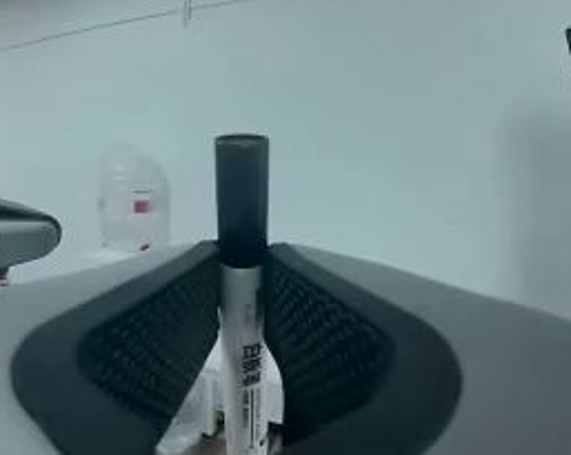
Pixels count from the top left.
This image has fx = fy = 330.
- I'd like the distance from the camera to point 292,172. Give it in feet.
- ~4.7 feet
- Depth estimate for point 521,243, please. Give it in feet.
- ~4.1 feet
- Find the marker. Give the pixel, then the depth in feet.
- 241,305, 0.4 feet
